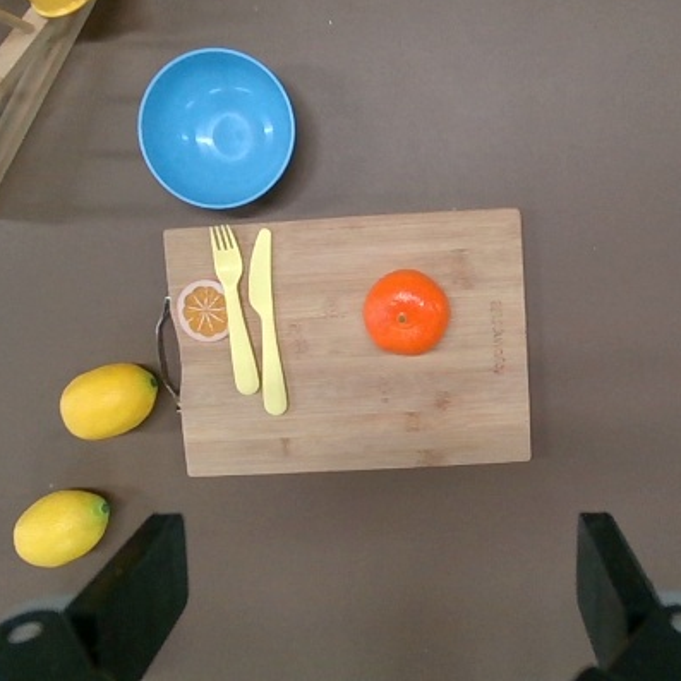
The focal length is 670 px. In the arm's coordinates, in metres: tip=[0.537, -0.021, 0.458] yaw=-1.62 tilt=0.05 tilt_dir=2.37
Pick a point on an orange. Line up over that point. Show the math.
Orange: at (407, 307)
Where the gripper would land: (430, 288)
Error right in the image ≈ -0.019 m
Error up in the image ≈ -0.014 m
Image right, in the arm's axes = (cos(yaw), sin(yaw)) = (cos(-1.62), sin(-1.62)) = (-0.049, -0.999)
Image up, in the arm's axes = (-sin(yaw), cos(yaw)) = (0.999, -0.049)
Move = error right * image right + error up * image up = -0.019 * (-0.049, -0.999) + (-0.014) * (0.999, -0.049) = (-0.013, 0.020) m
Target = tip + move = (0.537, -0.021) + (-0.013, 0.020) = (0.524, -0.001) m
Distance to move = sqrt((-0.013)^2 + 0.020^2) = 0.024 m
Lined up before moving (within 0.02 m)? 0.024 >= 0.02, so no
